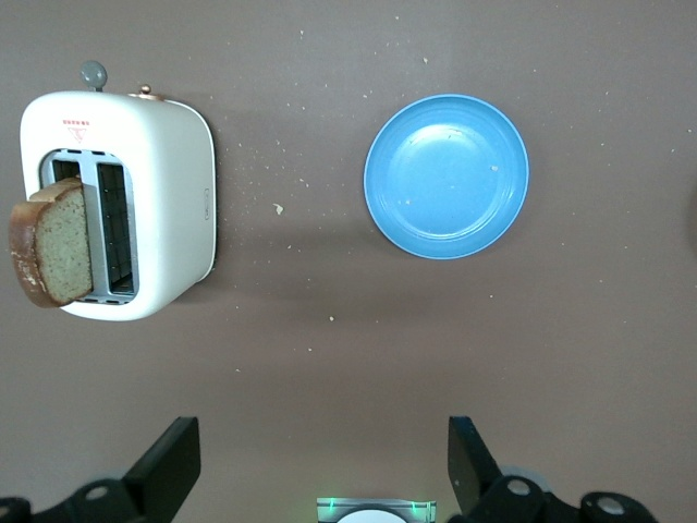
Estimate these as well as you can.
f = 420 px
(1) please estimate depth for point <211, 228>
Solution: 53.4 centimeters.
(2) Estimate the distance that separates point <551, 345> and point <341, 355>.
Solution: 29.9 centimeters.
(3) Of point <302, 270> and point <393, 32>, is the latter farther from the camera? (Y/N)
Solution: N.
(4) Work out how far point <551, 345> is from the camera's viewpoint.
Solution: 59.5 centimeters.
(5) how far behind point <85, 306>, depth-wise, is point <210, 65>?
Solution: 8.4 centimeters.
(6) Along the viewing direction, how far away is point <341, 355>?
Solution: 61.0 centimeters.
